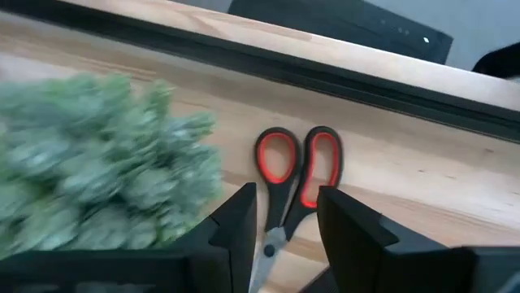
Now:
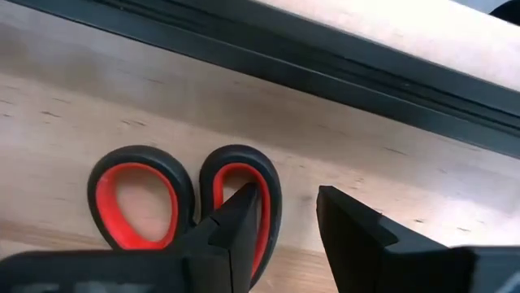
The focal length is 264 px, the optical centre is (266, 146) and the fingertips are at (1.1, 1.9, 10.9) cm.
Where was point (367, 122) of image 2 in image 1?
[398, 118]
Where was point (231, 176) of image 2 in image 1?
[321, 139]
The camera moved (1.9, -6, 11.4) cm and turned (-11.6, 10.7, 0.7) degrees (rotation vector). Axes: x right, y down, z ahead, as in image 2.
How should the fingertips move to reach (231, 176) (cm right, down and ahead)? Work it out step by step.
Same point in image 1: (321, 139)
Lens distortion: small
Corrected for the turn = (321, 139) rotated by (11.6, -10.7, -0.7) degrees = (271, 85)
Shift in y = 85 - 176 = -91 px
Pixels from centre = 85 - 146 = -61 px
Depth = (focal length * move down - pixels from centre * move ahead) / shift = (264 * (-6) - (-61) * 11.4) / (-91) = (-1584 - (-695.4)) / (-91) = -888.6 / (-91) = 9.8 cm
Right of the camera = (x - centre x) * depth / focal length = (231 - 266) * 9.8 / 264 = -1.3 cm
Down from the camera = (y - centre y) * depth / focal length = (176 - 146) * 9.8 / 264 = 1.1 cm
From the fingertips = (right, down, depth) - fingertips = (-1.3, 1.1, 9.8) - (1.1, 1.9, 10.9) = (-2.4, -0.8, -1.1) cm
Between the fingers? maybe
